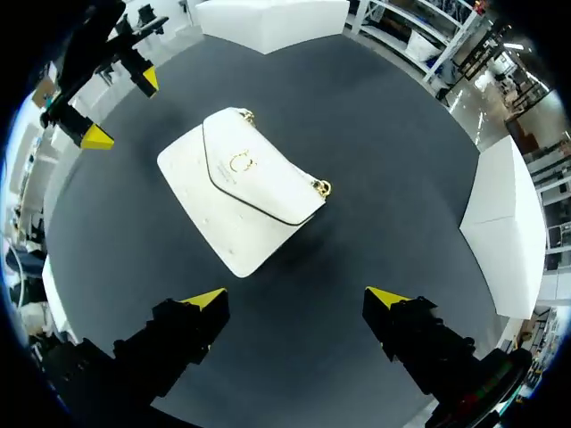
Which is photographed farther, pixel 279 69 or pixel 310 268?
pixel 279 69

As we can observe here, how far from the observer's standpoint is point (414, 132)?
30.0 cm

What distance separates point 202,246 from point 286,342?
0.18 metres

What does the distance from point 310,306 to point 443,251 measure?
259mm

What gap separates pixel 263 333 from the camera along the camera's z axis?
22.7cm

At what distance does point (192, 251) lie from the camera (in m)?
0.24

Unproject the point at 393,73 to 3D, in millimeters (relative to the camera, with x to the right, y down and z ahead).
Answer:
(269, -399, 338)

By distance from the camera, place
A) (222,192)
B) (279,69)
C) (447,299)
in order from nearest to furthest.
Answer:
(222,192), (447,299), (279,69)

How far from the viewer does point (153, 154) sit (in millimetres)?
262

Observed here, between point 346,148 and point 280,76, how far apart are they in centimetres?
21.4

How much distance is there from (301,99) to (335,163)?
145 millimetres

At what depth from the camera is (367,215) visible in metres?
0.26

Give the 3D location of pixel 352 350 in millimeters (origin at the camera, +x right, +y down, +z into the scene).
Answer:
(88, 196, 227)

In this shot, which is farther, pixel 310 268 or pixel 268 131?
pixel 268 131

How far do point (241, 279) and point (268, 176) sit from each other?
5.49 inches

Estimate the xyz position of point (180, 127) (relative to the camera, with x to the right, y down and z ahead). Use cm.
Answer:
(-21.1, -17.5, 27.3)

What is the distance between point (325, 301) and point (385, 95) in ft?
1.40

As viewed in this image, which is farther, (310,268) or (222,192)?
(310,268)

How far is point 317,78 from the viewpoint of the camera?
1.008 ft

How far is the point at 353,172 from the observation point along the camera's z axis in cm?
27.3

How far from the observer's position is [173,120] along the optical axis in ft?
0.90

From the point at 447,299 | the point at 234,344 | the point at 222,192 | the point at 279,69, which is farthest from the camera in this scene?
the point at 279,69

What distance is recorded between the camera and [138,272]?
228mm
